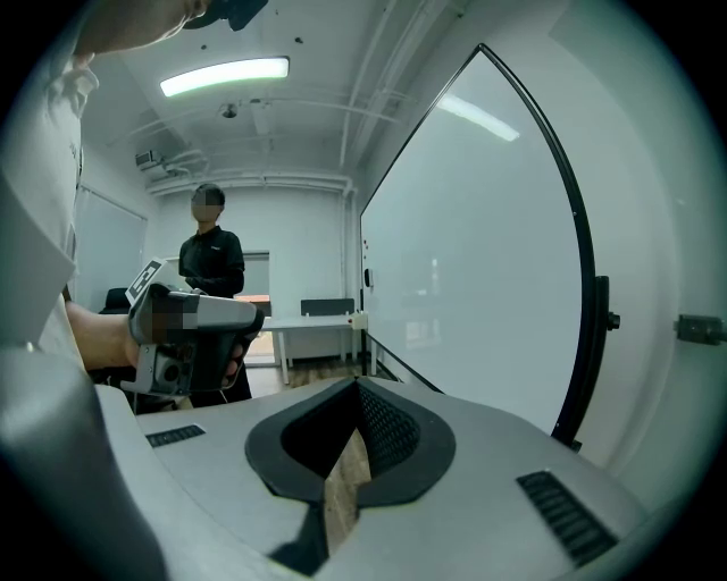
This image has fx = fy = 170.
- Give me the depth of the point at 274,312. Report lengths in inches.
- 95.3in
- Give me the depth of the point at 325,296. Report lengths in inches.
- 105.4in
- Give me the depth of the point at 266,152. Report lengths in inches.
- 86.9in
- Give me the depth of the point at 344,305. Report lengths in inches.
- 104.0in
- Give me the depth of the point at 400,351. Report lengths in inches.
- 28.4in
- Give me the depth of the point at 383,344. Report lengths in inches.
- 36.2in
